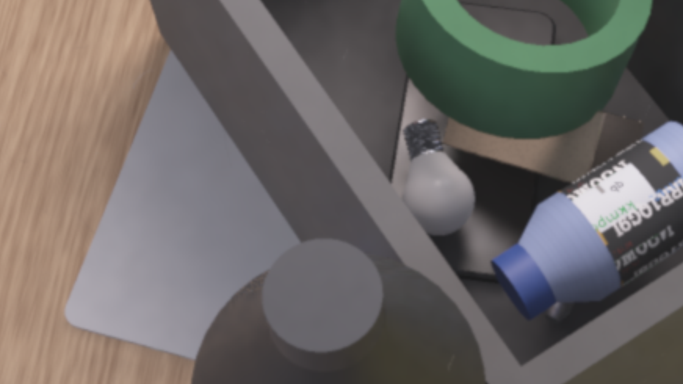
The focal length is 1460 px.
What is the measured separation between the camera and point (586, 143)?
2.070 ft

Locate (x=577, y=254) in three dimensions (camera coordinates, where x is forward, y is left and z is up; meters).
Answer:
(0.590, -0.096, -0.025)

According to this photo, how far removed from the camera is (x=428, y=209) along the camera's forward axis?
65.6 cm

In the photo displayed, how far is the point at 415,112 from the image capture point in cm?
71.9

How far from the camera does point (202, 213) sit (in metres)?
0.714

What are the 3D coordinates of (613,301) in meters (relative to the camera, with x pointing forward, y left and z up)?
(0.682, -0.128, -0.052)

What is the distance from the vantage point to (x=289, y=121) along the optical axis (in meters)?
0.569

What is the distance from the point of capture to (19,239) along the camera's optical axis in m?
0.717

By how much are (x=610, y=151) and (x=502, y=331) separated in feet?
0.334

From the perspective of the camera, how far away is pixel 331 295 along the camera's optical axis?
36.4 centimetres

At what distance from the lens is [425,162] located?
2.185 feet
